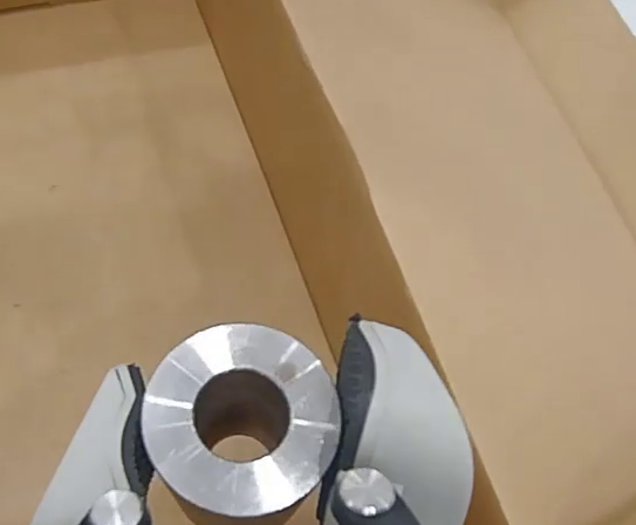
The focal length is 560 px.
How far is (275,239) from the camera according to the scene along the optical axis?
0.26 m

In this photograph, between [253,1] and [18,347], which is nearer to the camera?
[18,347]

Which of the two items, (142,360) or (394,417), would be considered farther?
(142,360)

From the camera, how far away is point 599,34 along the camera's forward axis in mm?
379

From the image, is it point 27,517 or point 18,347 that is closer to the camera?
point 27,517

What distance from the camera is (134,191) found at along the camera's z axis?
0.829 feet

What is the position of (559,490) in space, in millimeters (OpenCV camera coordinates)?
(73, 69, 168)

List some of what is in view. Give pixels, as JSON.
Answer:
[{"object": "silver metal ring", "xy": [233, 493]}]

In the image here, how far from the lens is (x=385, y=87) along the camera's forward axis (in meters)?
0.24

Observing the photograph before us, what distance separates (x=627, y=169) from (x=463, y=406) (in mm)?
239

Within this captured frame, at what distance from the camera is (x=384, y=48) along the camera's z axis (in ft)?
0.84

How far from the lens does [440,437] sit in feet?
0.32

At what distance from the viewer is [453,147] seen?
0.24 m

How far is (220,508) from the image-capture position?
0.09m

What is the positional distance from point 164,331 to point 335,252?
7.6 cm

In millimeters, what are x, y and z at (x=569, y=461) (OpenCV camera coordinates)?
(80, 63, 179)

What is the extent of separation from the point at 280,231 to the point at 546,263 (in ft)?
0.37

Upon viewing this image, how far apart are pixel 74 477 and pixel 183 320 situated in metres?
0.14
